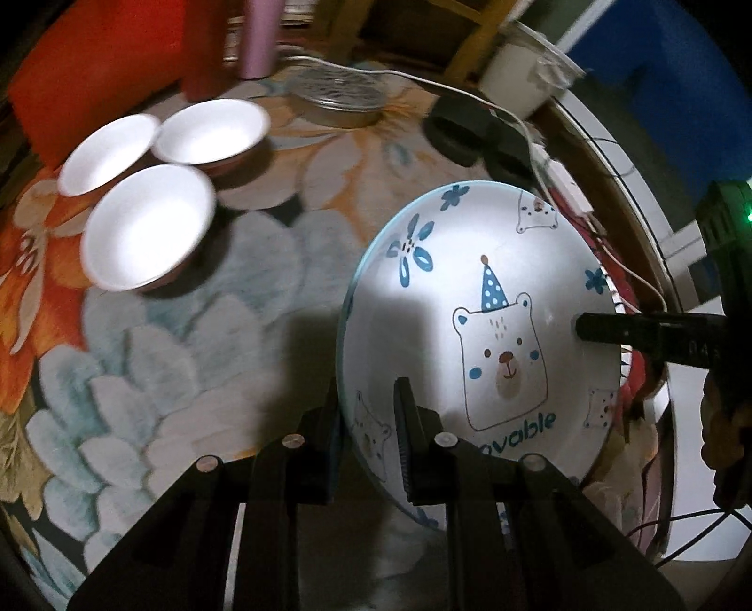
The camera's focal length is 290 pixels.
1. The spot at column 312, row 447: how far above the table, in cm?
12.2
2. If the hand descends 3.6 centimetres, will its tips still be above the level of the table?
Yes.
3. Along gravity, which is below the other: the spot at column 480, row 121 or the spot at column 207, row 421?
spot at column 207, row 421
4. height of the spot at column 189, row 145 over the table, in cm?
2.1
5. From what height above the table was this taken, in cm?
20.7
